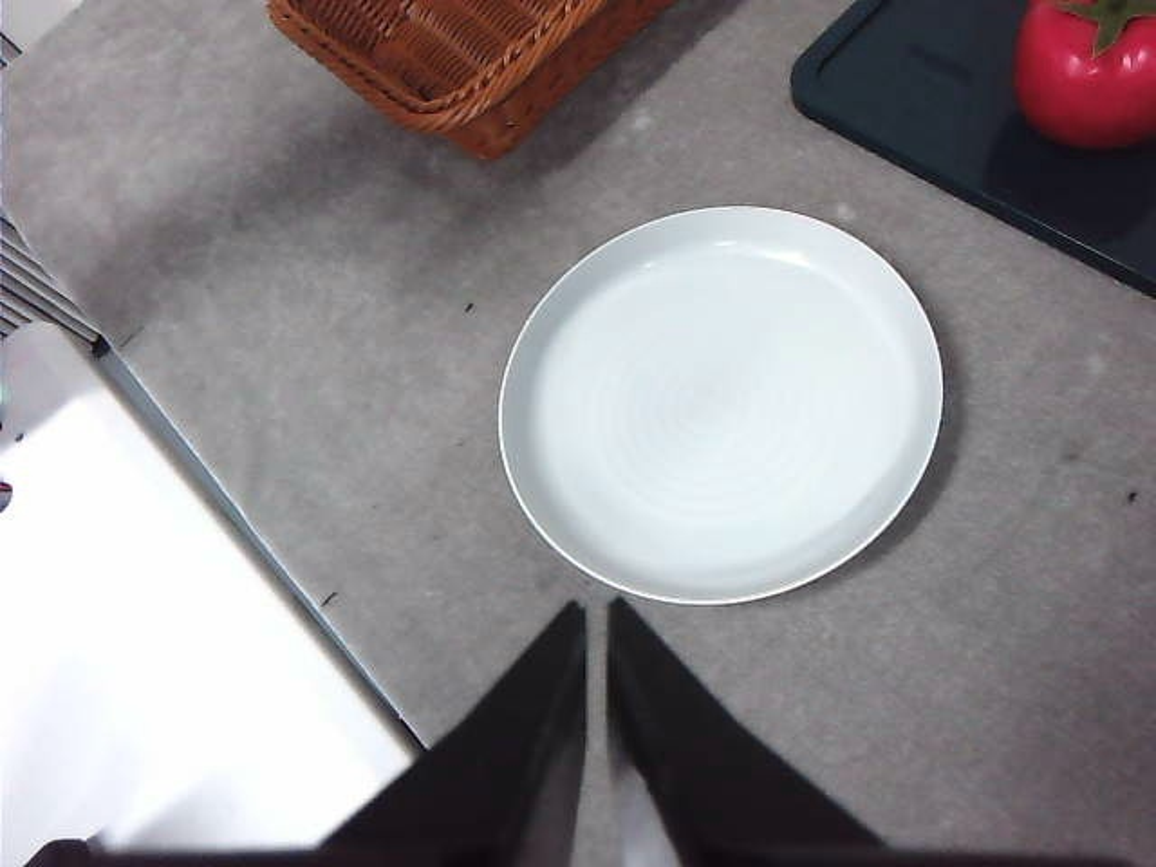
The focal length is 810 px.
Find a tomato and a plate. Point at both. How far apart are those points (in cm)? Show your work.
Tomato: pixel (1088, 67), depth ≈ 31.6 cm
Plate: pixel (725, 401), depth ≈ 35.4 cm
Offset across the image ≈ 18.6 cm
Depth offset = 35.4 - 31.6 = 3.8 cm
Total distance = √(offset across the image² + depth offset²) = √(18.6² + 3.8²) = 19.0 cm
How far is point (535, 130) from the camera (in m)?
0.455
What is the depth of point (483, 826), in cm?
6.9
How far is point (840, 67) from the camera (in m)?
0.412
